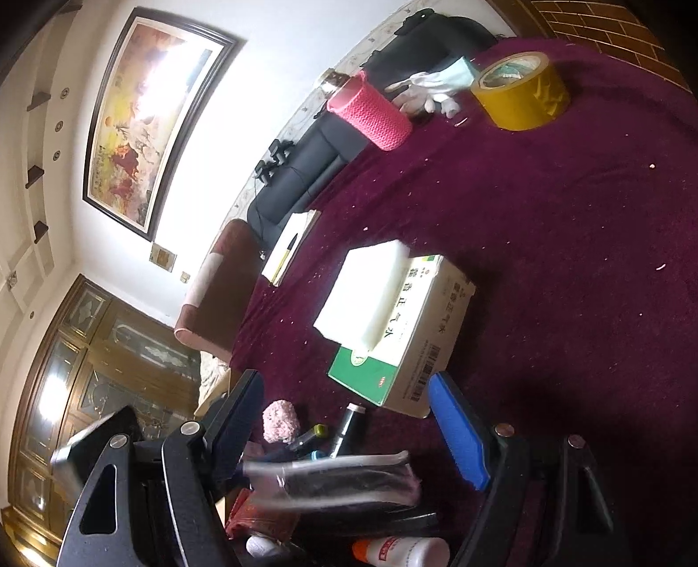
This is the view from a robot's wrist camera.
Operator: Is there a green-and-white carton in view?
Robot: Yes
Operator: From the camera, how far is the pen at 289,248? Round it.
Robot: Somewhere near 62 centimetres.
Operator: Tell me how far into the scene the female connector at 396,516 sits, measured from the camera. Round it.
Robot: The camera can't see the female connector from here.
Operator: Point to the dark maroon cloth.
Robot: 570,226
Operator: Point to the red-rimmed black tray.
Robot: I can't see the red-rimmed black tray here.
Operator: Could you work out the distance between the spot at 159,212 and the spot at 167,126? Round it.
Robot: I get 80 centimetres.
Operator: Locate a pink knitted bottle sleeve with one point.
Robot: 371,113
